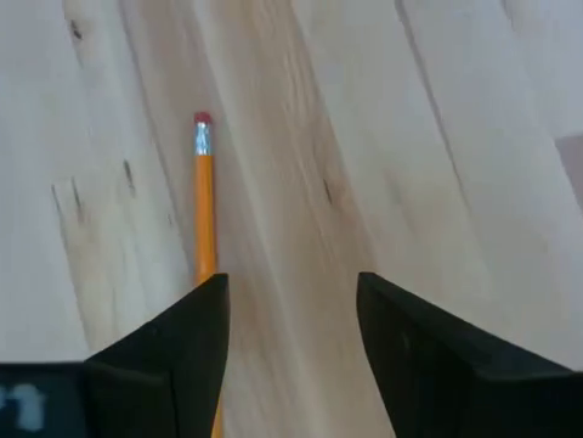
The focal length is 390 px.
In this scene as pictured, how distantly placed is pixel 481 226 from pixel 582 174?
0.05m

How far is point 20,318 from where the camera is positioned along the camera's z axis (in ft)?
0.55

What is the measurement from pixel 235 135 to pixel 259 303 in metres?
0.07

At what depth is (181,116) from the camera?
17.6 cm

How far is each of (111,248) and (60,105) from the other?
2.88 inches

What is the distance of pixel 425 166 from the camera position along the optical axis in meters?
0.17

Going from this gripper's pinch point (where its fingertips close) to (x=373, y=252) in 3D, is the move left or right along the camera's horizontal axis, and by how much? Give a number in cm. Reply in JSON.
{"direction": "right", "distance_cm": 3.3}

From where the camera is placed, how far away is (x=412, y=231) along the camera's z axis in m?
0.17

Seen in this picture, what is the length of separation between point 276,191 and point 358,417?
100 mm

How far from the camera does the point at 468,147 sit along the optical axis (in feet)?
0.57

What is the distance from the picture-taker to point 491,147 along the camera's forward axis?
0.17 metres

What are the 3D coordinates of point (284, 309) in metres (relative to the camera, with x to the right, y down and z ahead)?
(-0.003, 0.038, 0.167)

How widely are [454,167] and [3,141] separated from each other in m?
0.21

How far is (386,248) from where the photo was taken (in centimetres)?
16.9

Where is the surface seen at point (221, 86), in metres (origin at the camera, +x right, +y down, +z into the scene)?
(-0.032, -0.060, 0.177)

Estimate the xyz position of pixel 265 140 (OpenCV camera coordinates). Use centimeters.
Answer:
(-1.2, -3.5, 17.5)

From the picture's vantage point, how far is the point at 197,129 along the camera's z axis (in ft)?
0.57

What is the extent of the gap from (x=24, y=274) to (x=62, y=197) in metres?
0.04

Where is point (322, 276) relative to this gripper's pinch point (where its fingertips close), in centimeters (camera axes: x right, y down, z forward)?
(1.1, 0.4, 5.9)

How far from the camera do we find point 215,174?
173mm

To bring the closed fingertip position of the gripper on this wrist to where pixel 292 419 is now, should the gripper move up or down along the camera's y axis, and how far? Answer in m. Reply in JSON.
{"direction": "down", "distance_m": 0.063}

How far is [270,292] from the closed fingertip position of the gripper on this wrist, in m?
0.06
